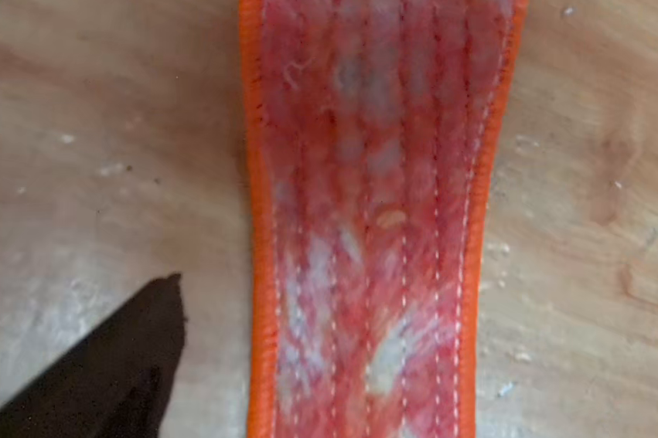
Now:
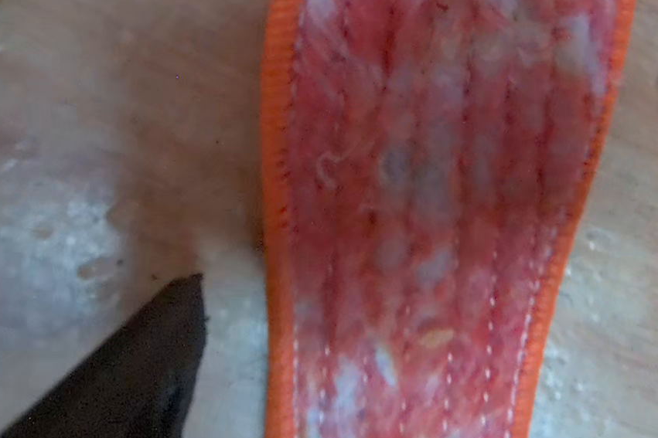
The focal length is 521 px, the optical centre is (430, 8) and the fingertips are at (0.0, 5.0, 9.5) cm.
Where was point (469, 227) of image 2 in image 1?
[411, 125]
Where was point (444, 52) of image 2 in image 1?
out of view
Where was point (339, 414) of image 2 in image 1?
[314, 286]
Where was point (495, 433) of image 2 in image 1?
[447, 306]
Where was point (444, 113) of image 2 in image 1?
[385, 34]
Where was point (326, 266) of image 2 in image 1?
[296, 156]
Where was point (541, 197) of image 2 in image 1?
[468, 99]
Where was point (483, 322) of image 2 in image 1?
[429, 208]
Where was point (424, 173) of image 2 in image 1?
[371, 81]
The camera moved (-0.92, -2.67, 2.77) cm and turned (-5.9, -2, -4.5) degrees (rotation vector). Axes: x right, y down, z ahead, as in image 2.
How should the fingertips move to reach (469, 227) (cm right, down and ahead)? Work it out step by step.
In image 1: (411, 125)
Lens distortion: small
Without the rotation = (411, 125) rotated by (5.9, 2, 4.5) degrees = (422, 69)
Disparity in y = 69 - 227 = -158 px
Pixels from centre = 69 - 8 = 61 px
Depth = (focal length * move down - pixels from centre * move ahead) / disparity = (521 * (-2.67) - 61 * 2.77) / (-158) = (-1391.07 - 168.97) / (-158) = -1560.04 / (-158) = 9.9 cm
Right of the camera ≈ 0.7 cm
Down from the camera ≈ 3.9 cm
From the fingertips = (right, down, depth) - fingertips = (0.7, 3.9, 9.9) - (0.0, 5.0, 9.5) = (0.7, -1.1, 0.4) cm
Would closing now pinch that exact spot? maybe
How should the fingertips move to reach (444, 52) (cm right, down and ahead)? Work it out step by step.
In image 1: out of view, so can't triangulate
Depth by eye ≈ 9.9 cm
Right of the camera = (x - centre x) * depth / focal length = (444 - 430) * 9.9 / 521 = 0.3 cm
Down from the camera = (y - centre y) * depth / focal length = (52 - 8) * 9.9 / 521 = 0.8 cm
From the fingertips = (right, down, depth) - fingertips = (0.3, 0.8, 9.9) - (0.0, 5.0, 9.5) = (0.3, -4.2, 0.4) cm
Would closing now pinch that exact spot? no
